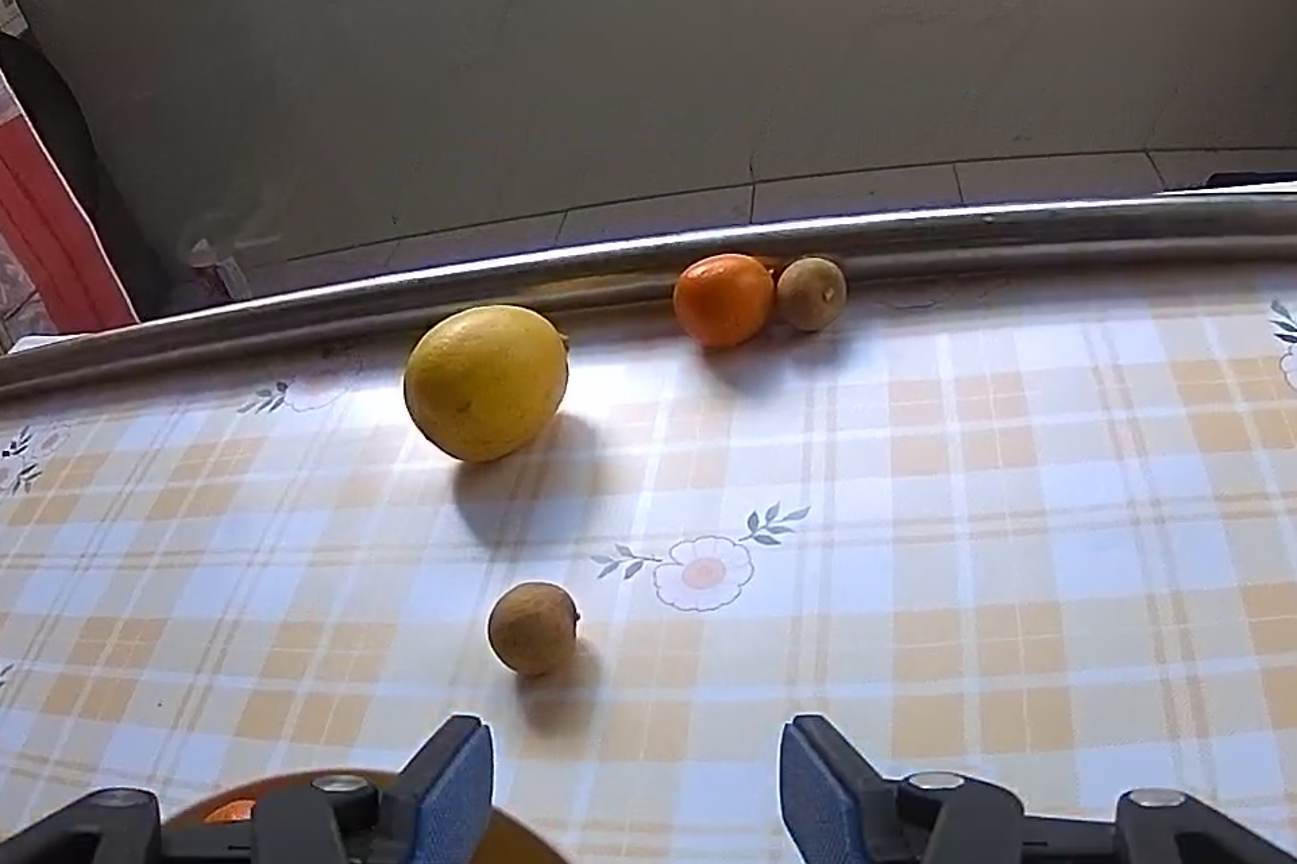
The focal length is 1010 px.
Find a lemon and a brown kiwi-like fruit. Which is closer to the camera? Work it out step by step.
Lemon: pixel (487, 374), depth ≈ 34.9 cm
Brown kiwi-like fruit: pixel (533, 624), depth ≈ 29.2 cm
Compare the depths: 29.2 < 34.9
Closer to the camera: brown kiwi-like fruit
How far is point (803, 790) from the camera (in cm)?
12.0
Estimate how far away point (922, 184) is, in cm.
134.2
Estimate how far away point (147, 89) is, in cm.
146.7
